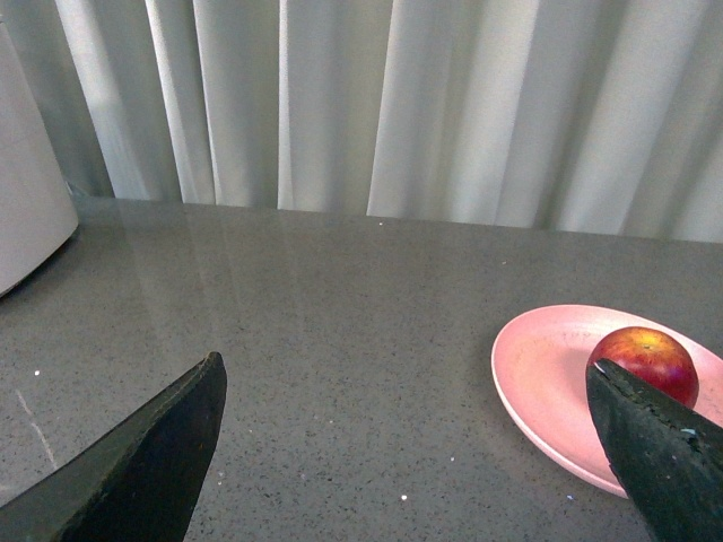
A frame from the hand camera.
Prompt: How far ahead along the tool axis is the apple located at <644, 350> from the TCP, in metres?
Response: Around 0.203 metres.

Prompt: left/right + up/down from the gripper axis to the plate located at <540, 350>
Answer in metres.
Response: Right: 0.175 metres; down: 0.224 metres.

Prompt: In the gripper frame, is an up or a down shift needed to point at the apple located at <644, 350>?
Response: Down.

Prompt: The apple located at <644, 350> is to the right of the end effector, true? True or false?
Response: True.

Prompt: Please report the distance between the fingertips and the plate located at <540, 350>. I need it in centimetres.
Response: Around 40.1 centimetres.

